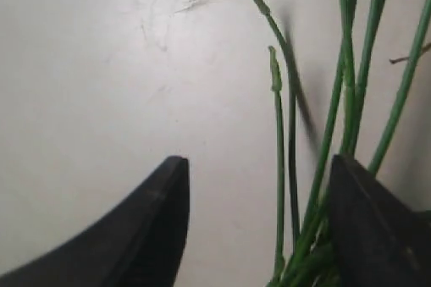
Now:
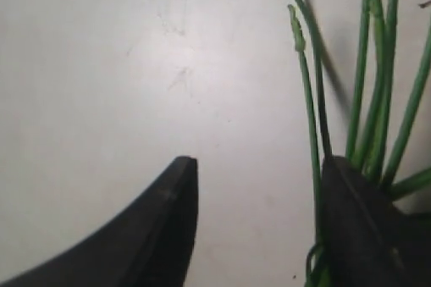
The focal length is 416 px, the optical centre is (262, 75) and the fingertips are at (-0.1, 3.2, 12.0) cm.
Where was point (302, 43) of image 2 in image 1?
[279, 84]
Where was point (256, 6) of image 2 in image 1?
[238, 35]
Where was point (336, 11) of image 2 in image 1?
[314, 54]
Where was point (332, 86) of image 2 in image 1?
[304, 125]
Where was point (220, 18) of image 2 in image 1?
[203, 40]
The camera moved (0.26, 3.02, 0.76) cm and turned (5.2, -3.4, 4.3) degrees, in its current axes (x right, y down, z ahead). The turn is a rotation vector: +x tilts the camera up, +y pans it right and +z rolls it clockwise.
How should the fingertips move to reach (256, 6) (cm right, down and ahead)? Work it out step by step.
Match in image 1: (238, 35)
Lens distortion: small
With the camera's turn undone = (238, 35) rotated by (-5.2, 3.4, -4.3) degrees = (261, 74)
Parallax in y = 74 - 6 = 68 px
Pixels from centre = 74 - 75 = -1 px
Depth = (focal length * move down - pixels from centre * move ahead) / parallax = (416 * 3.02 - (-1) * 0.76) / 68 = (1256.32 - (-0.76)) / 68 = 1257.08 / 68 = 18.5 cm
Right of the camera = (x - centre x) * depth / focal length = (256 - 262) * 18.5 / 416 = -0.3 cm
Down from the camera = (y - centre y) * depth / focal length = (6 - 75) * 18.5 / 416 = -3.1 cm
Offset = (right, down, depth) - fingertips = (-0.3, -3.1, 18.5) - (-0.1, 3.2, 12.0) = (-0.2, -6.3, 6.5) cm
Is that point where the fingertips would close? no
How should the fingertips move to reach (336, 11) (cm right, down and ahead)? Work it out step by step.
Match in image 1: (314, 54)
Lens distortion: small
With the camera's turn undone = (314, 54) rotated by (-5.2, 3.4, -4.3) degrees = (339, 87)
Parallax in y = 87 - 11 = 76 px
Pixels from centre = 87 - 75 = 12 px
Depth = (focal length * move down - pixels from centre * move ahead) / parallax = (416 * 3.02 - 12 * 0.76) / 76 = (1256.32 - 9.12) / 76 = 1247.2 / 76 = 16.4 cm
Right of the camera = (x - centre x) * depth / focal length = (336 - 262) * 16.4 / 416 = 2.9 cm
Down from the camera = (y - centre y) * depth / focal length = (11 - 75) * 16.4 / 416 = -2.5 cm
Offset = (right, down, depth) - fingertips = (2.9, -2.5, 16.4) - (-0.1, 3.2, 12.0) = (3.0, -5.7, 4.4) cm
Is that point where the fingertips would close? no
